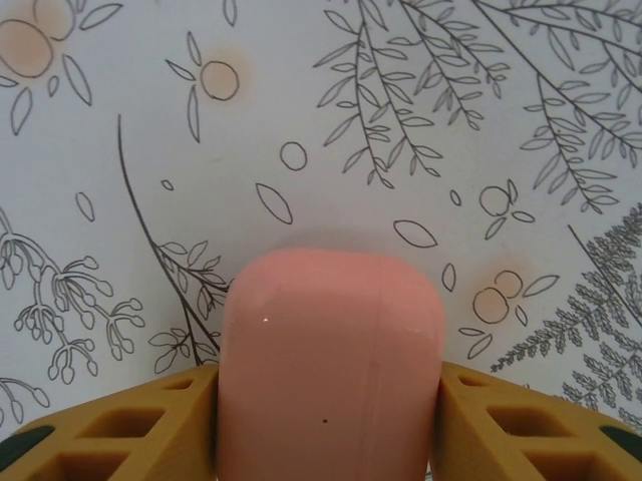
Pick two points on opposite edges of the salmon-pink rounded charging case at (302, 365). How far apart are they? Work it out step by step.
Real size: about 4.3 cm
Endpoints: (221, 363), (439, 370)
Size in the image = sqrt((439 - 221)^2 + (370 - 363)^2) = 218 px
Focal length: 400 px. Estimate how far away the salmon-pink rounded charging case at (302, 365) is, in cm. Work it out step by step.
Distance = focal length * real size / size in the image = 400 * 4.3 / 218 = 7.9 cm
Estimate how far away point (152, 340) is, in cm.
9.4
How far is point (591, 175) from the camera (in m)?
0.087
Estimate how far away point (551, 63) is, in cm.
8.3
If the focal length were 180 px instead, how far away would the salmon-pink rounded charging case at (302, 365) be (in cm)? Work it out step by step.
Distance = focal length * real size / size in the image = 180 * 4.3 / 218 = 3.6 cm
